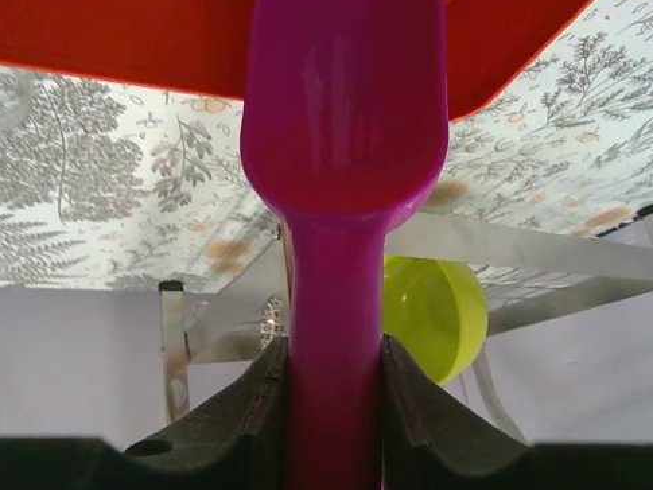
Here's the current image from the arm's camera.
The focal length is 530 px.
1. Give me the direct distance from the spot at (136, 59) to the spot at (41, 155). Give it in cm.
Looks like 16.4 cm.
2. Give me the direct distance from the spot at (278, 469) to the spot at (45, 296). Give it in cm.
Looks like 48.7 cm.
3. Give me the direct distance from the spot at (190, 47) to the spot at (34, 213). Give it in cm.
Looks like 23.6 cm.
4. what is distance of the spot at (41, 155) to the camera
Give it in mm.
It's about 296 mm away.
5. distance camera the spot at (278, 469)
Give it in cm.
I'd say 10.1 cm.
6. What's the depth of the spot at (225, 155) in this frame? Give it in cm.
Somewhere near 31.9 cm.
